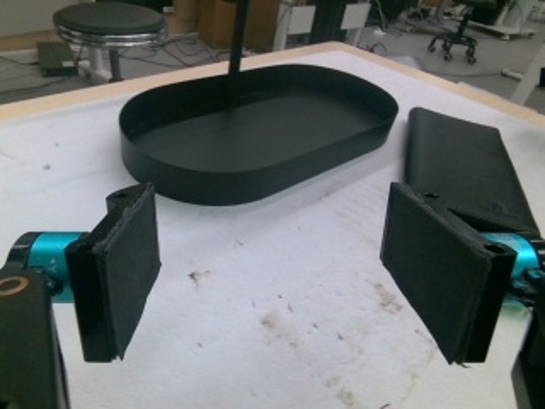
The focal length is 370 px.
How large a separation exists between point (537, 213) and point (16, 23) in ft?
5.990

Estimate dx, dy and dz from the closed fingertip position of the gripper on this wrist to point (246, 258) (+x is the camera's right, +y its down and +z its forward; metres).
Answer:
(-0.017, 0.027, 0.118)

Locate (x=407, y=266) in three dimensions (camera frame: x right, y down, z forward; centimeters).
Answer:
(3.5, 1.6, 10.1)

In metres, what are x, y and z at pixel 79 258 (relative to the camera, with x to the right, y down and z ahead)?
(-0.038, 0.011, 0.069)

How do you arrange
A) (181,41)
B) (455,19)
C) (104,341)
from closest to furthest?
(104,341), (181,41), (455,19)

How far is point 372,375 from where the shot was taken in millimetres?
186

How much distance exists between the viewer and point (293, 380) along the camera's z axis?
17.6cm

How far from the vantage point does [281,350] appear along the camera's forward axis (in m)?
0.187

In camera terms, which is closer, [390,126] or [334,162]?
[334,162]

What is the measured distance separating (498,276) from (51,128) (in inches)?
13.57

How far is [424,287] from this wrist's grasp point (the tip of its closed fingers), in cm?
4.4

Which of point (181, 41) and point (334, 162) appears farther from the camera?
point (181, 41)

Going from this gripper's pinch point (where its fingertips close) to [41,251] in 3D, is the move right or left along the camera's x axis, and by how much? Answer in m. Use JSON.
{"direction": "left", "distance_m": 0.050}

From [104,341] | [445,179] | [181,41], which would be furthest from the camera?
[181,41]

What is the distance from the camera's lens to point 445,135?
14.97 inches

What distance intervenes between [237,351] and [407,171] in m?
0.224

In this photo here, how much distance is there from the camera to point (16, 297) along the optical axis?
6.0cm

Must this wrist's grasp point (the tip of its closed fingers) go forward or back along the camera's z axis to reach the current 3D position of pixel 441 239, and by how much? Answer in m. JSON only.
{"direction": "back", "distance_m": 0.026}

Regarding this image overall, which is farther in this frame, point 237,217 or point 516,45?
point 516,45

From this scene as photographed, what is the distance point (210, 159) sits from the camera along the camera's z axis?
310 mm

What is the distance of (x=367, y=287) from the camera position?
0.759ft

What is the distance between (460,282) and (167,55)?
7.773 ft

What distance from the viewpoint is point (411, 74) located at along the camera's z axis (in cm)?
63.3

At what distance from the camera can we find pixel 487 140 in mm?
387

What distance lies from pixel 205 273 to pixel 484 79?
3093mm

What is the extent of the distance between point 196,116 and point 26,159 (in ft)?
0.516

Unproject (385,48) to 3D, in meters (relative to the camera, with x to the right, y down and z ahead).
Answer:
(0.892, -1.241, 3.017)
